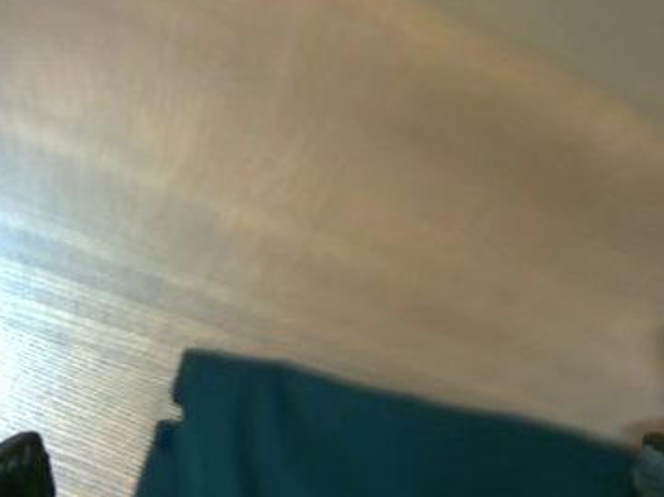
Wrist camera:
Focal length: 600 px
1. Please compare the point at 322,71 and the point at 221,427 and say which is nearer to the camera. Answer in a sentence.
In this photo, of the point at 322,71 and the point at 221,427, the one closer to the camera is the point at 221,427.
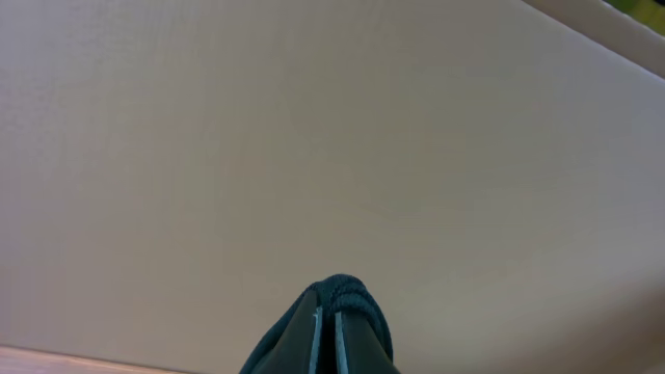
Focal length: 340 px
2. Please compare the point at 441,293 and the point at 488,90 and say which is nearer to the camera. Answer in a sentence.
In this photo, of the point at 441,293 and the point at 488,90, the one closer to the camera is the point at 488,90.
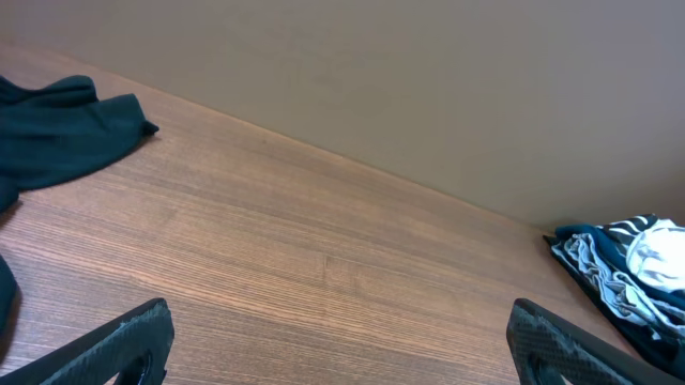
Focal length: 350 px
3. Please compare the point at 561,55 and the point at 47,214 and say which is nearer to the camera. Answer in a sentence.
In this photo, of the point at 561,55 and the point at 47,214, the one closer to the camera is the point at 47,214.
